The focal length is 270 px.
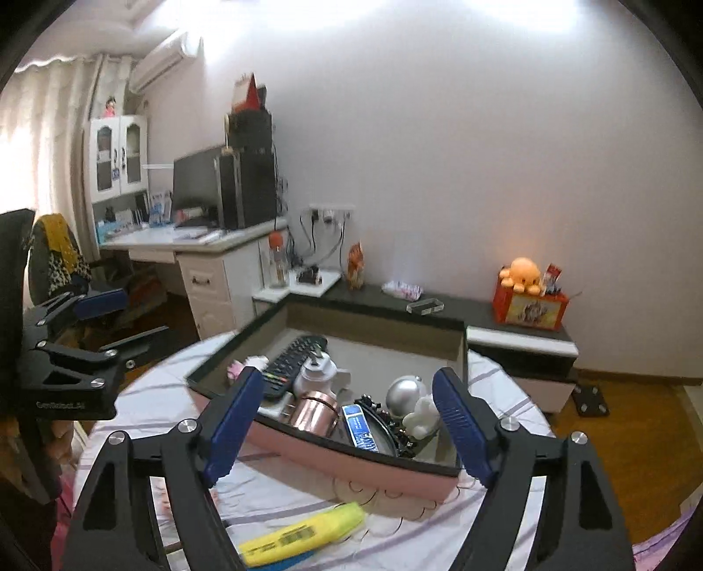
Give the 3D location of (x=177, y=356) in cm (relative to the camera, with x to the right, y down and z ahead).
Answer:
(-26.8, 8.8, 36.4)

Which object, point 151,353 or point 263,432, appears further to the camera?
point 263,432

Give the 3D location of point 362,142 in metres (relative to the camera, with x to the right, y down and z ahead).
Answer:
(0.075, -0.743, 1.119)

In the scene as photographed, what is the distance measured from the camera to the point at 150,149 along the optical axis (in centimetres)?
156.2

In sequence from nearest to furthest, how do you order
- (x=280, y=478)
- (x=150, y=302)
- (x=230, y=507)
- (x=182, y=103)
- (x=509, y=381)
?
(x=230, y=507) < (x=280, y=478) < (x=509, y=381) < (x=182, y=103) < (x=150, y=302)

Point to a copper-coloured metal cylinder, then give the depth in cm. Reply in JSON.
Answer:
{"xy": [317, 413], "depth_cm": 23.7}

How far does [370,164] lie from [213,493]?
1295 millimetres

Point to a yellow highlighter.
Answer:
(303, 533)

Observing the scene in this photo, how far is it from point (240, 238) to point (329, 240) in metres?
0.48

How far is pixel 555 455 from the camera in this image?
55 millimetres

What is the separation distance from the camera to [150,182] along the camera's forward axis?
1.69 metres

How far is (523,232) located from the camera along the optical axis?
1034 millimetres

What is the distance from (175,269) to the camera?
1964 millimetres

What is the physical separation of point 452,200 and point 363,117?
57.3cm

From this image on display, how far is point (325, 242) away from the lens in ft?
4.56

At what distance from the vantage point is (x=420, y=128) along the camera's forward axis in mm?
1005

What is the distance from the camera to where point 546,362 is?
2.881ft

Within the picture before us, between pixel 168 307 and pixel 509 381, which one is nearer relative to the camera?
pixel 509 381

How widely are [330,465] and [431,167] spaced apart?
3.955 feet
